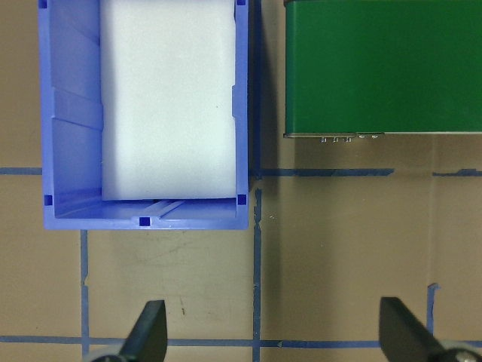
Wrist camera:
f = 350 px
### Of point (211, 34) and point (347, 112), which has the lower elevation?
point (211, 34)

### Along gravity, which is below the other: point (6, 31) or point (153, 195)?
point (6, 31)

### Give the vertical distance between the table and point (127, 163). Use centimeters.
3.4

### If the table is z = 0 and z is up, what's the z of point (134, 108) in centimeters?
3.1

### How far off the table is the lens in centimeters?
47.4

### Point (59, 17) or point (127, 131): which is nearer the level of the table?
point (127, 131)

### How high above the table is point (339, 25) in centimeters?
7.0

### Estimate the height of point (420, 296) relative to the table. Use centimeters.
0.0

